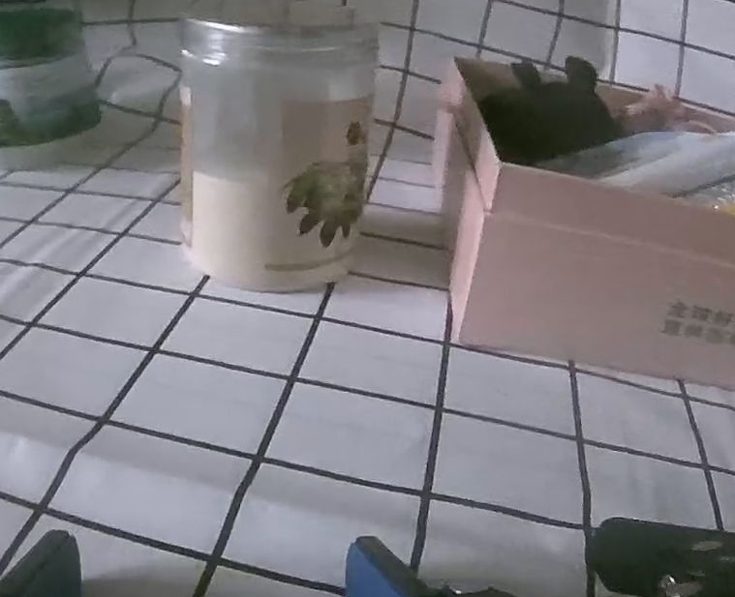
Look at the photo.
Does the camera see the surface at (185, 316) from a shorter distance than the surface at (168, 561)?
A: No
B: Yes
A
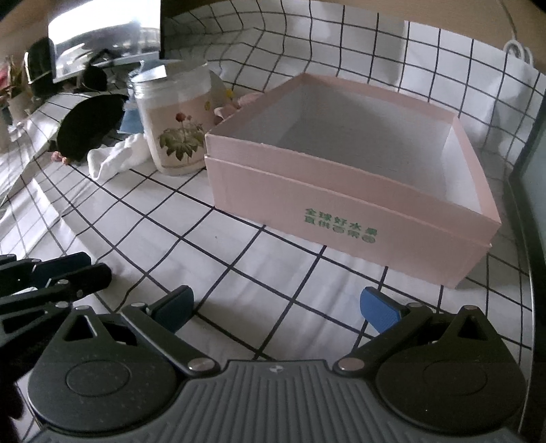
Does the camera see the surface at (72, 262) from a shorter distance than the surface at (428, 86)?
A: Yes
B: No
A
